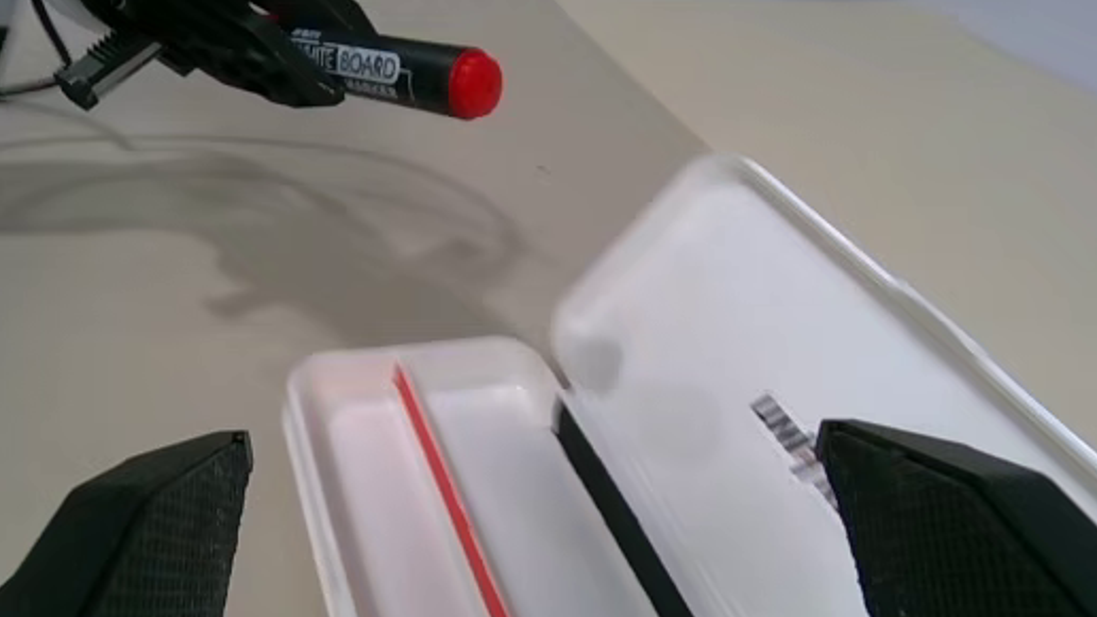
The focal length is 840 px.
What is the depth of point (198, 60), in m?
0.275
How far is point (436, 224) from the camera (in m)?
0.382
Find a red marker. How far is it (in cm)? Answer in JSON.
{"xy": [419, 75], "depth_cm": 23.7}
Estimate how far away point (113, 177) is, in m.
0.379
